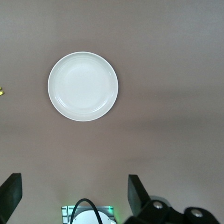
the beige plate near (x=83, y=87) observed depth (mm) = 529
